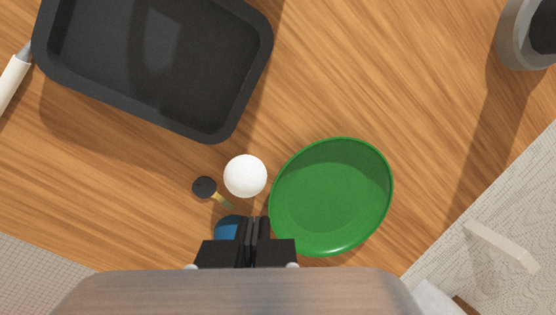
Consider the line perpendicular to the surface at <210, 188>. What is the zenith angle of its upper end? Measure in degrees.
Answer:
0
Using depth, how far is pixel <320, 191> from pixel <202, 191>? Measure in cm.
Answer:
12.4
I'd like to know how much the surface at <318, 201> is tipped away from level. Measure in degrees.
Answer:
0
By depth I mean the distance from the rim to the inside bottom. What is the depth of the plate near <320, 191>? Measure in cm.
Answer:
1.4
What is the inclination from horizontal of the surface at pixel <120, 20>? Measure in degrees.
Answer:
0
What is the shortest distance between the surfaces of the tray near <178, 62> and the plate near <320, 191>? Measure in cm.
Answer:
5.9
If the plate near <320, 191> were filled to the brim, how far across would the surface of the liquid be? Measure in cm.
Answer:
13.8
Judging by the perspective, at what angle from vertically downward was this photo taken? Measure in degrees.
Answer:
22
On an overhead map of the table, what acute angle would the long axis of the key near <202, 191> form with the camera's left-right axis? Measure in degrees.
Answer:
47
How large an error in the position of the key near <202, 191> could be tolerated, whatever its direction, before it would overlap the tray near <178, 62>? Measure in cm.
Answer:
3.7
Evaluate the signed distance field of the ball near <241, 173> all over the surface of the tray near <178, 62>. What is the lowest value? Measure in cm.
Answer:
1.9
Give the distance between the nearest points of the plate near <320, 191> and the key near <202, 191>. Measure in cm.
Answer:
3.6
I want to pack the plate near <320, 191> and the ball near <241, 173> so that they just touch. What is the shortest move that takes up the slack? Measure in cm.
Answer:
1.0
